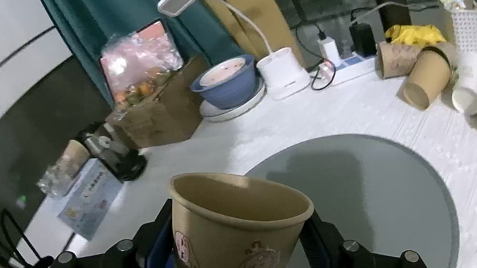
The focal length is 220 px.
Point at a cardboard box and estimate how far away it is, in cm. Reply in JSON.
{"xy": [157, 117], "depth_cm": 49.3}
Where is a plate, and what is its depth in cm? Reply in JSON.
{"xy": [234, 111], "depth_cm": 48.5}
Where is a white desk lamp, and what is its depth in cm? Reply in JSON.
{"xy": [283, 77], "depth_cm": 48.6}
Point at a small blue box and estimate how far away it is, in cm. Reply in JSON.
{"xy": [89, 200], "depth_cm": 42.4}
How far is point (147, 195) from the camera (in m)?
0.43
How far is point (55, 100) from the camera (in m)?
0.47
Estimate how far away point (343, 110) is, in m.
0.35
